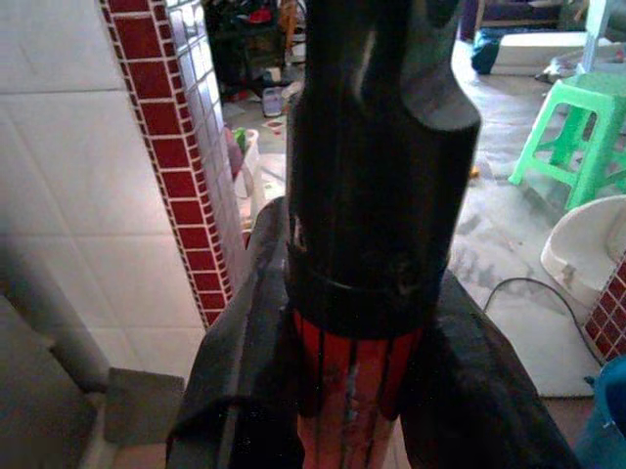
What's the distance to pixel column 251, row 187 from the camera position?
103.9 cm.

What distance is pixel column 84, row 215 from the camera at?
65.6 cm.

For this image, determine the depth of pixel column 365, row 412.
6.8 cm.

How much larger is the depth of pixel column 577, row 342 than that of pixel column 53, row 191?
39.6 cm.

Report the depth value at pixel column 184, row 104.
53.5 cm.

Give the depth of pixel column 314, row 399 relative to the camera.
6.9 cm.

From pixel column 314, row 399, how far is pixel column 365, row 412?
0.9 cm.

